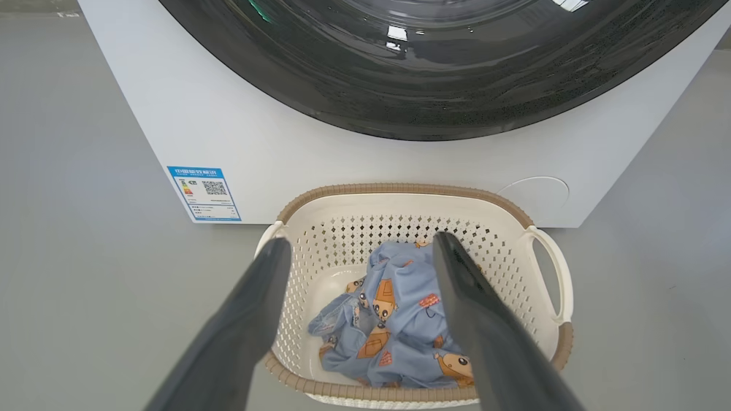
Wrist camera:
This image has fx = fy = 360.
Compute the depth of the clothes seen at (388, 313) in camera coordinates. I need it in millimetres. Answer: 359
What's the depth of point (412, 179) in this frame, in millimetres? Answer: 430
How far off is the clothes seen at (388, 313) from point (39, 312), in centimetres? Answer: 41.9
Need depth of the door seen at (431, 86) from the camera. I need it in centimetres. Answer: 29.8
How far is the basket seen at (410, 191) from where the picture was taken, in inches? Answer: 16.3
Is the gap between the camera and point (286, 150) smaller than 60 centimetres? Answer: Yes
